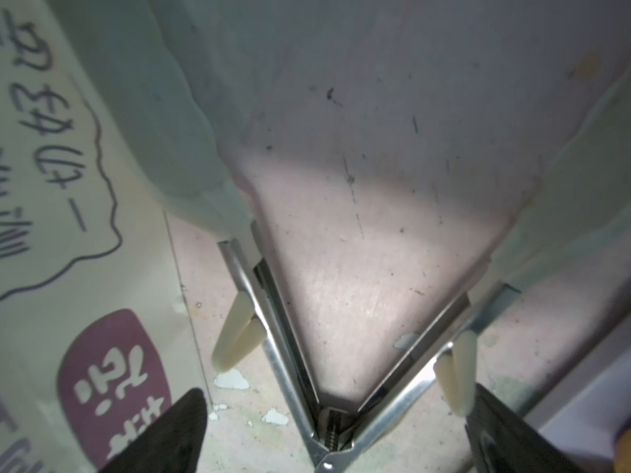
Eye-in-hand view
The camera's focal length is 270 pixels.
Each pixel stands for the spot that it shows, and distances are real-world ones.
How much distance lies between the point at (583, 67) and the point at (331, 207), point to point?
8 centimeters
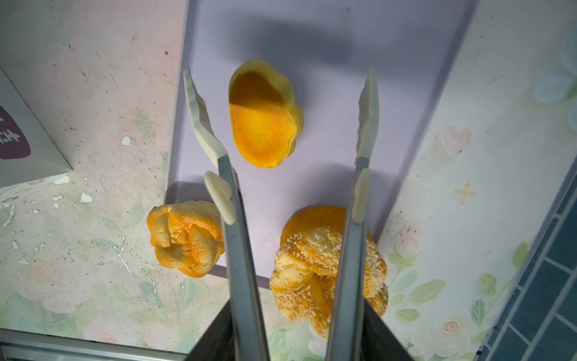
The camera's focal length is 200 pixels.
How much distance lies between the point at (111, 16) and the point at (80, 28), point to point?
4 centimeters
